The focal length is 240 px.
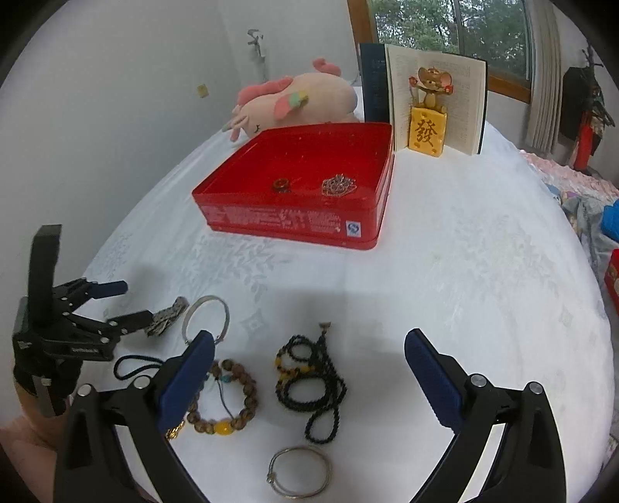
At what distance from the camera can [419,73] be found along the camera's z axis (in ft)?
0.97

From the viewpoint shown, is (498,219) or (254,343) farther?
(498,219)

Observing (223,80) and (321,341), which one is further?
(223,80)

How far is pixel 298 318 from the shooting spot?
0.22 metres

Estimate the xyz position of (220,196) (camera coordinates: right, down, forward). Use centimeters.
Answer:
(-10.8, -8.2, 26.7)

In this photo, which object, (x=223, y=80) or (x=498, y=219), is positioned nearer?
(x=498, y=219)

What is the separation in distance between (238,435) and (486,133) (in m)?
0.77

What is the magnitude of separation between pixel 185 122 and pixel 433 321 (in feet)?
5.34

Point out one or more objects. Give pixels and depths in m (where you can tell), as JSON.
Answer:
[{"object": "black bead necklace", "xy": [313, 382]}, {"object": "red tin", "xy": [286, 222], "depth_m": 0.262}, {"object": "watch", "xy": [166, 319], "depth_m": 0.235}, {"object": "ring", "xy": [281, 185]}, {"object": "chain pendant", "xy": [338, 185]}, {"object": "upright open book", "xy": [468, 96], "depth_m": 0.272}]

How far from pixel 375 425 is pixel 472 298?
144 mm

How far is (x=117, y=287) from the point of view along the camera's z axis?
23.1cm

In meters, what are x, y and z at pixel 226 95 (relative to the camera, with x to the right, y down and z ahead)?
(-0.634, -1.289, 1.407)

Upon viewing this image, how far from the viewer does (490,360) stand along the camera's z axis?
0.14 meters

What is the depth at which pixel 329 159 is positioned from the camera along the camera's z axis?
41.1 centimetres

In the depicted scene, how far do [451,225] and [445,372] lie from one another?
0.769 ft

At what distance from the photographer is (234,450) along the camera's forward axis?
14.2 cm

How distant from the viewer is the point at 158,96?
90.5 cm

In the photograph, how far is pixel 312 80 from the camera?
0.41 meters
